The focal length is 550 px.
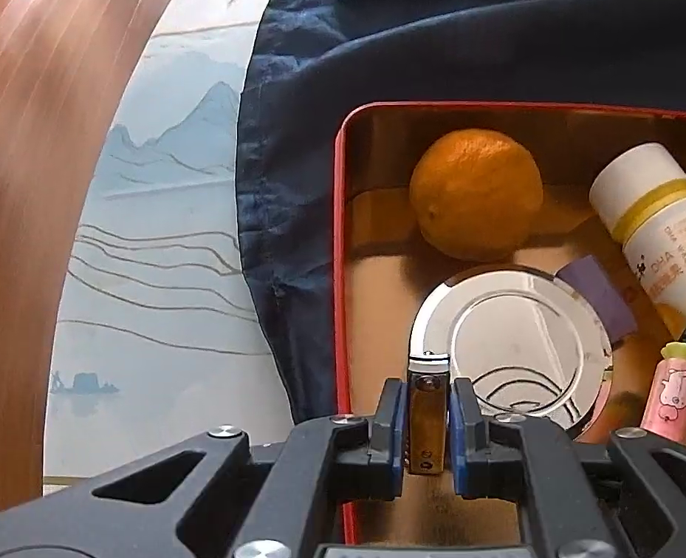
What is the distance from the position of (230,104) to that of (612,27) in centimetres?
23.7

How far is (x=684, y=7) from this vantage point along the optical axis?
28.7 cm

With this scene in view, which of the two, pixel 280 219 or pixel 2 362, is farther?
pixel 2 362

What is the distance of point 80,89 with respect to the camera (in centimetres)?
153.5

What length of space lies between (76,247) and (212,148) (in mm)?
89

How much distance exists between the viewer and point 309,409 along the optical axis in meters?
0.20

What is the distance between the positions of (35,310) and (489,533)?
1.24 meters

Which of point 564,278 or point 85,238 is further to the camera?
point 85,238

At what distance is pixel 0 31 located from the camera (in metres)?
1.78

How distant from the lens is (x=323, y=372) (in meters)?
0.21

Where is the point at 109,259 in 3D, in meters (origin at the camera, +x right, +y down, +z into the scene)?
(-0.115, -0.009, 0.255)

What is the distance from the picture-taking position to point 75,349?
0.759ft

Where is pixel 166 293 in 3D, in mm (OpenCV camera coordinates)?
(-80, 7, 243)

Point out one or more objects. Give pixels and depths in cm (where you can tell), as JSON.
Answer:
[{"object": "small brown lighter", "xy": [429, 422], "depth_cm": 13.9}, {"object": "purple block", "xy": [599, 296], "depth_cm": 20.4}, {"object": "red tin box", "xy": [344, 211]}, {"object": "yellow band", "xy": [655, 206]}, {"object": "round shiny metal tin", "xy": [514, 352], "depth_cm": 18.7}, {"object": "dark blue cloth", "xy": [580, 26], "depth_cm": 28.6}]

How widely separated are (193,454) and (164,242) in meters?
0.18

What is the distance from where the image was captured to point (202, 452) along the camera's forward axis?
9.3cm

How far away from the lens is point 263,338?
22.8cm

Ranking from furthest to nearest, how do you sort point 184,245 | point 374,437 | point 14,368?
point 14,368 → point 184,245 → point 374,437
